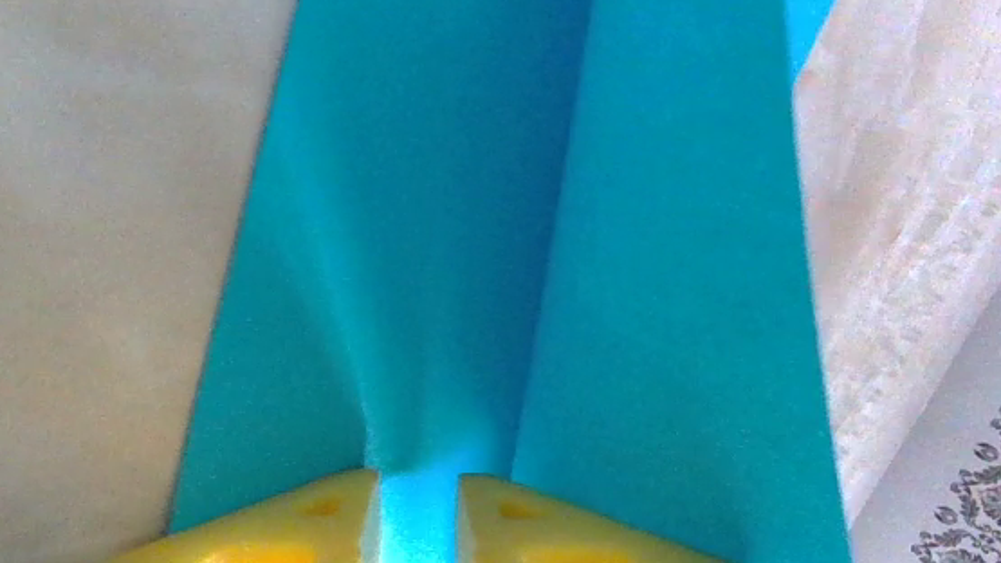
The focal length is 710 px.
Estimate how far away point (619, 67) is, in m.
0.080
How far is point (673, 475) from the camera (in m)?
0.074
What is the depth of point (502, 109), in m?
0.080
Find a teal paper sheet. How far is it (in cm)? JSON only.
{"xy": [376, 327], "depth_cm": 7.9}
